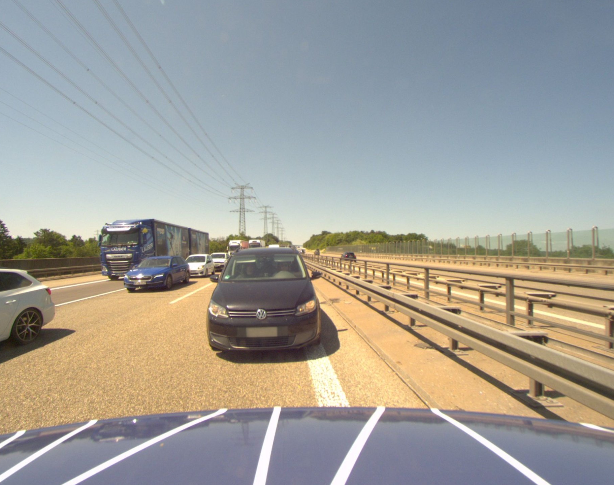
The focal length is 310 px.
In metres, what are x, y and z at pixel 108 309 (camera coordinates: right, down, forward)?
(-6.18, 2.05, 8.83)

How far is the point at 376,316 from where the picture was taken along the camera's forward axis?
730 centimetres

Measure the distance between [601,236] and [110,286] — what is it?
33911 millimetres

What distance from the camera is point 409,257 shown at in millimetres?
56375

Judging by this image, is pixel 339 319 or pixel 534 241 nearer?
pixel 339 319

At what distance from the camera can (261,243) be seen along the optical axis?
6232cm

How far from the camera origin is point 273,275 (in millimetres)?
7113

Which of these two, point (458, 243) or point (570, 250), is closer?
point (570, 250)

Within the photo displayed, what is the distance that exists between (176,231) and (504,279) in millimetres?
23176

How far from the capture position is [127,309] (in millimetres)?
8927

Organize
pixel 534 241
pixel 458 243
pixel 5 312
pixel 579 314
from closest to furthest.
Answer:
pixel 5 312 < pixel 579 314 < pixel 534 241 < pixel 458 243

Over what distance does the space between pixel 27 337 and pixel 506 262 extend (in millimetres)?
37222

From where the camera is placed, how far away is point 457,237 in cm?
4359

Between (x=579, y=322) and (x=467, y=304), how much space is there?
4.14 meters

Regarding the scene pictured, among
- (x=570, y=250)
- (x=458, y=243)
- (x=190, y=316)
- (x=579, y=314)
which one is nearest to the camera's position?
(x=579, y=314)

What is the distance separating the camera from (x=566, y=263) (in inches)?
1095

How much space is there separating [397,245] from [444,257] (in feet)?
62.1

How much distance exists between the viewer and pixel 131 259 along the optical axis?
17.4 m

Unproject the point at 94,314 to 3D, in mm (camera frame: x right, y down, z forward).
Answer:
(-6185, 2056, 8175)

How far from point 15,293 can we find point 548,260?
35940 mm

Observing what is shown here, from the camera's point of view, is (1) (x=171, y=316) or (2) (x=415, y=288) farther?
(2) (x=415, y=288)

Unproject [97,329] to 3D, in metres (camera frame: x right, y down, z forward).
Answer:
(-4.84, 1.98, 6.48)

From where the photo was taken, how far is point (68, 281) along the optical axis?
61.2 ft
